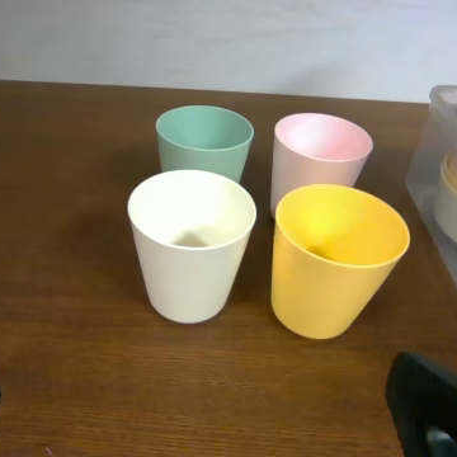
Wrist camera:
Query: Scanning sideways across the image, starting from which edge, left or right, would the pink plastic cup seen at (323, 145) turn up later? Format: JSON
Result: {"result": "left"}
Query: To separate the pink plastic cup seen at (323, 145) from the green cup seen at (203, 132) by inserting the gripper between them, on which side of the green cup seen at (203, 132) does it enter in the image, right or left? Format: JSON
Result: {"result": "right"}
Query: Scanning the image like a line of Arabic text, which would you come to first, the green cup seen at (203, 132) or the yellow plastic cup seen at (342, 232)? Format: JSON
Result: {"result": "the yellow plastic cup"}
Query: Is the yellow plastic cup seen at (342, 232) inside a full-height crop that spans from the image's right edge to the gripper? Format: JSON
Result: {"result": "yes"}
